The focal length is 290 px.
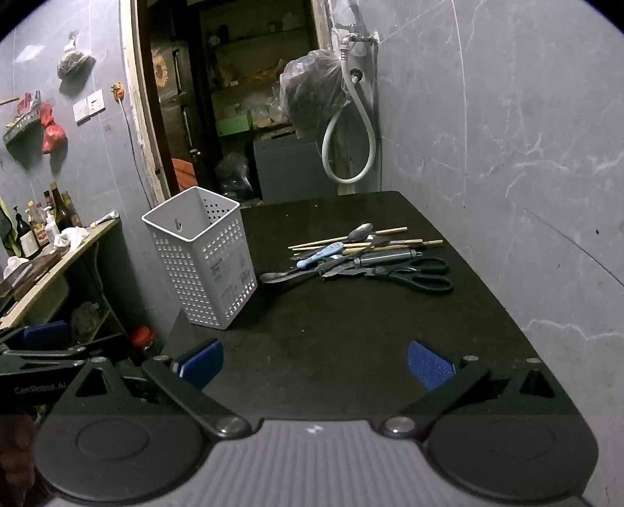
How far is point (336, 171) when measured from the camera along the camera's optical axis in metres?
1.056

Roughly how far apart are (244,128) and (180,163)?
22.27 inches

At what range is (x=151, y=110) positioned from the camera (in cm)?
88.3

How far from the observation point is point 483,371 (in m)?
0.074

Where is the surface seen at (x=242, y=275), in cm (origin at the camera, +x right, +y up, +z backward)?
(-10.8, -0.4, -42.0)

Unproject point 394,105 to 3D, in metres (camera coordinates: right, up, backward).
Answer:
(0.211, 0.447, -0.662)

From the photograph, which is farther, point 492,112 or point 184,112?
point 184,112

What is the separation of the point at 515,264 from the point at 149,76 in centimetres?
132.4

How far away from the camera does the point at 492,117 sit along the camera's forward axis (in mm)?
287

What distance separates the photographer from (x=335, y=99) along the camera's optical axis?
756 millimetres

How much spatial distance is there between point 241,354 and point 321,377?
4.31 inches

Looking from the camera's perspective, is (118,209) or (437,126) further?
(118,209)

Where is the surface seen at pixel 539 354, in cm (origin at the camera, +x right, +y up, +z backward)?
(27.2, -9.9, -26.3)

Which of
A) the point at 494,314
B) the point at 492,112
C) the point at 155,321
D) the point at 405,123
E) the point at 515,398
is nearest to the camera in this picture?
the point at 515,398

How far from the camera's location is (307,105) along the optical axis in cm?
75.0

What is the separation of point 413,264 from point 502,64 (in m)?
0.335

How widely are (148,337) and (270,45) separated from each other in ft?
6.930

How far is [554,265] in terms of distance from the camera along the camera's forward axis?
0.760 feet

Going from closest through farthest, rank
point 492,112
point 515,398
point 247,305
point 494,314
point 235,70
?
point 515,398 < point 492,112 < point 494,314 < point 247,305 < point 235,70

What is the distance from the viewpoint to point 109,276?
115.6cm

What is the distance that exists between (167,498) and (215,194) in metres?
0.420

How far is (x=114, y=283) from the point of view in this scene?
1.178m

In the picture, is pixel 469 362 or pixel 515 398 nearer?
pixel 515 398
